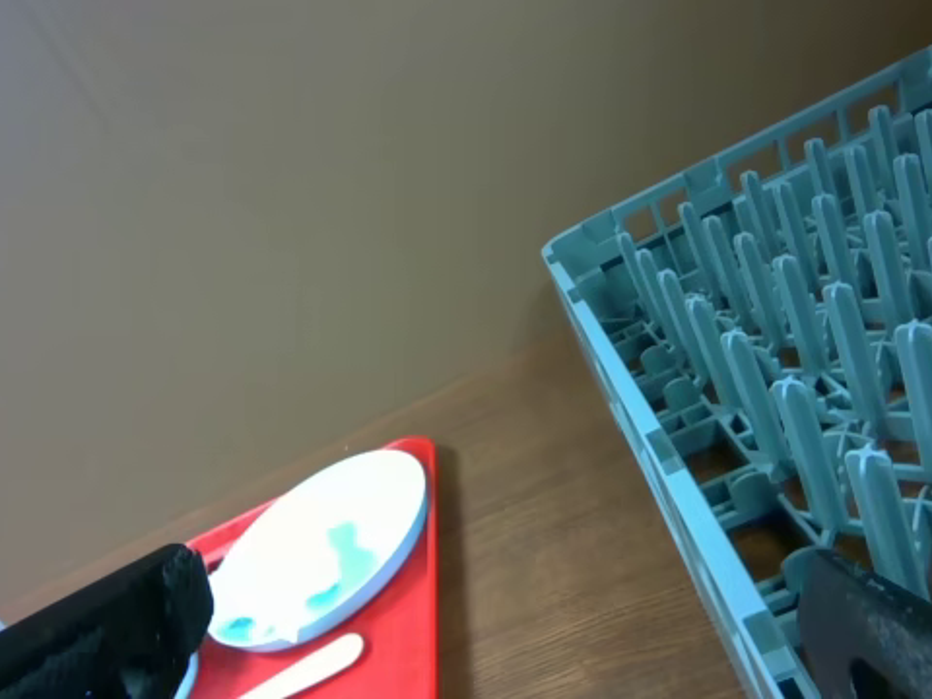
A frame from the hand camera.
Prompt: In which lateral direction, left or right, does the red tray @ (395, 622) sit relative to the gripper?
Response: left

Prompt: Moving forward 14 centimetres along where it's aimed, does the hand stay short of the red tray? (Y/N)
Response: Y

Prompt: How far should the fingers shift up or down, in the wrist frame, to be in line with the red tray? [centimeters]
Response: down: 23.7 centimetres

